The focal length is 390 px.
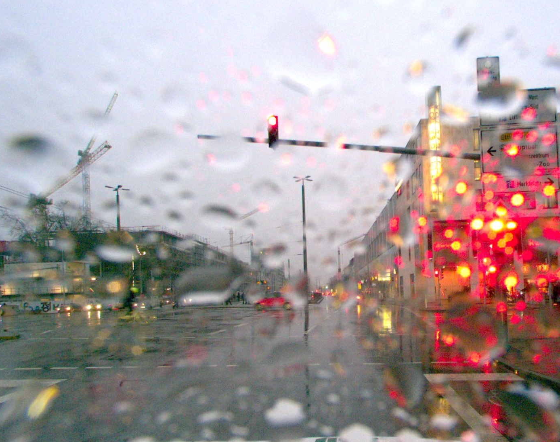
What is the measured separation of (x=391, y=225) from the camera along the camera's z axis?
5494 centimetres

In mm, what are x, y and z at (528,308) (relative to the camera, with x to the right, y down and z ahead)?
(14784, 4938, 20793)

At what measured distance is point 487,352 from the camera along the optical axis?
798 cm

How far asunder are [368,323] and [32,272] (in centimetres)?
5754

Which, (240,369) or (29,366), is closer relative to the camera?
(240,369)

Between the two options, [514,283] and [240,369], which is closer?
[240,369]

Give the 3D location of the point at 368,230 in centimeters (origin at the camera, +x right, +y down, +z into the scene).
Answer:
(1308, 137, 5563)

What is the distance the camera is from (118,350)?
18.2 metres

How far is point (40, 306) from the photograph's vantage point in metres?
70.4

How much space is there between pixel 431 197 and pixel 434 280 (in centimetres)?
3501

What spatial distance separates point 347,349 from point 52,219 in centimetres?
8530

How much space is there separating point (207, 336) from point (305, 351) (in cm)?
483

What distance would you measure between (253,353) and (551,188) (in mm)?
8794

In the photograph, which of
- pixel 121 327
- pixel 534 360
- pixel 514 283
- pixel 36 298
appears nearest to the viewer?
pixel 534 360

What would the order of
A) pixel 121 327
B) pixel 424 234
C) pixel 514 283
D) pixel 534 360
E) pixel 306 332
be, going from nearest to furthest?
pixel 534 360, pixel 306 332, pixel 121 327, pixel 424 234, pixel 514 283

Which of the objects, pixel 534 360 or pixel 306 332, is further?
pixel 306 332

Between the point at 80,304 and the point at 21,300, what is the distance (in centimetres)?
1166

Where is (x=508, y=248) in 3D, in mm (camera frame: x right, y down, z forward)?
(28017, 3014, 44265)

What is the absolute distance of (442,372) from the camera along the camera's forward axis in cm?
632

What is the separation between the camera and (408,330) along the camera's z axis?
170ft

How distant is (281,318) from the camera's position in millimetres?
32705

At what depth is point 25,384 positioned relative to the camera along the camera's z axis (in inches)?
273

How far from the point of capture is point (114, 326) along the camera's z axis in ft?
61.1
